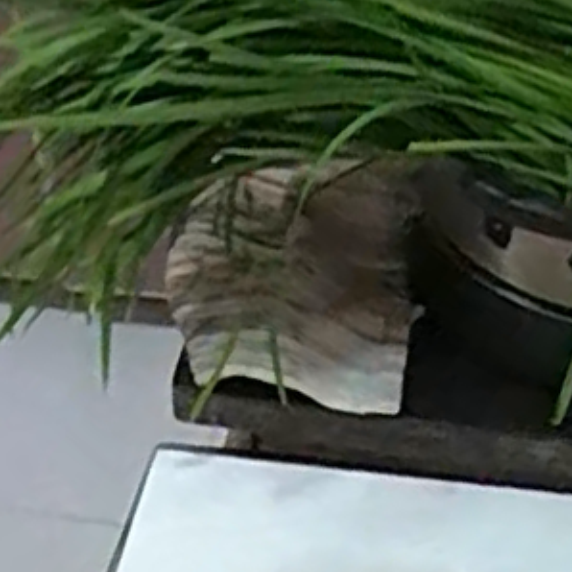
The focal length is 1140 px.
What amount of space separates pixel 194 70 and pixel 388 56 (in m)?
0.10

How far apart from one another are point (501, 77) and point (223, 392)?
0.24 m

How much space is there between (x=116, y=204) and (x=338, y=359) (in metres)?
0.16

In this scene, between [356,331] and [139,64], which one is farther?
[356,331]

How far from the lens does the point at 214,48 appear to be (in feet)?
1.76

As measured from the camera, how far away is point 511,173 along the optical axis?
1.839 feet

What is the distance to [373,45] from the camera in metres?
0.57

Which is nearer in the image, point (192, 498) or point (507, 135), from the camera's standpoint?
point (507, 135)

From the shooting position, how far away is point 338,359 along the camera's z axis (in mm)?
673

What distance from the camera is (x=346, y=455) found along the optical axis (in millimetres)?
706

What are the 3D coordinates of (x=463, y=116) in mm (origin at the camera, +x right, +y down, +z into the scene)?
(88, -83, 565)

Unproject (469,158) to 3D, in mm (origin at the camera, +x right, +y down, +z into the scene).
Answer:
(89, -62, 555)

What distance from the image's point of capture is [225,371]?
655mm

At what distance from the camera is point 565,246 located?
591 millimetres

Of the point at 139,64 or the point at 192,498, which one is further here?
the point at 192,498

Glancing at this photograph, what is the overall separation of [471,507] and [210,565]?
0.16 metres

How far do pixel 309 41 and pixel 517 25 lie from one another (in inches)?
5.04

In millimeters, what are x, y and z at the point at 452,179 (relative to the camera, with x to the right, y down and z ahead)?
(83, -53, 569)

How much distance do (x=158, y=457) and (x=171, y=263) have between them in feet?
0.42

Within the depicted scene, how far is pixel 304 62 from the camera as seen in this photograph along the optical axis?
21.98 inches

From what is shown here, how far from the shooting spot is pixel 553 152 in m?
0.56
